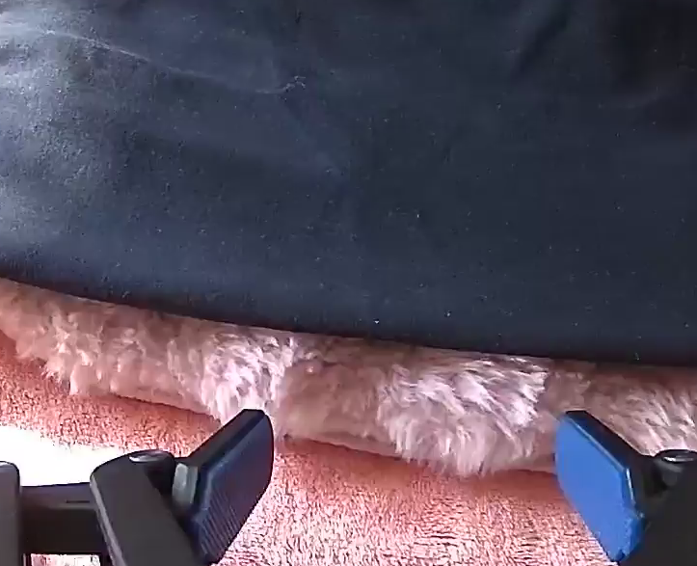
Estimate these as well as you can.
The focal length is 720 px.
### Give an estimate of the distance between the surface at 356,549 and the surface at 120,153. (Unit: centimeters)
Approximately 18.6 centimeters.

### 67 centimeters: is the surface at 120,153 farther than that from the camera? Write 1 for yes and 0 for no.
0

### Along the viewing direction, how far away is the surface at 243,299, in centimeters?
The surface at 243,299 sits about 24.6 centimeters away.

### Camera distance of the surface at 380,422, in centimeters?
Estimated at 24.5 centimeters.

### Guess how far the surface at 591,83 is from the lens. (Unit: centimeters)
About 31.2 centimeters from the camera.

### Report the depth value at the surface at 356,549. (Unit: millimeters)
Depth: 246 millimeters.

